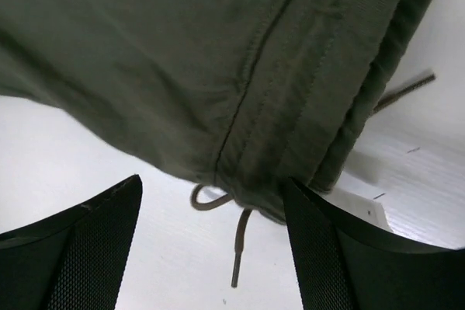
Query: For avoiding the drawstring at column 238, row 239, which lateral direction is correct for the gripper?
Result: left
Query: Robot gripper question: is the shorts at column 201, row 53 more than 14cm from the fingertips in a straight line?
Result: no
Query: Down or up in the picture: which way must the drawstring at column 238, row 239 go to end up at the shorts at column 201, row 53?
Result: up
